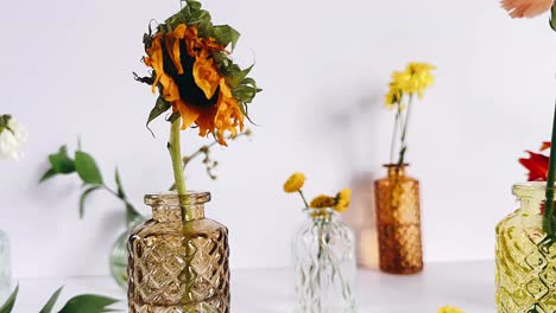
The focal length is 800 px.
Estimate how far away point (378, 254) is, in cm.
89.0
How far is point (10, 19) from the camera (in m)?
0.842
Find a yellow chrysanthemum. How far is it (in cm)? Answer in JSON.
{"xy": [415, 78], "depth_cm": 84.5}
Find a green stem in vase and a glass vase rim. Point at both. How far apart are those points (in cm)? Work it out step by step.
Green stem in vase: pixel (177, 164), depth ≈ 53.5 cm
Glass vase rim: pixel (176, 198), depth ≈ 55.1 cm
Offset in the image plane ≈ 2.4 cm
Depth offset = 55.1 − 53.5 = 1.6 cm
Total distance = √(offset in the image plane² + depth offset²) = √(2.4² + 1.6²) = 2.9 cm
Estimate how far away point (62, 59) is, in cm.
84.8
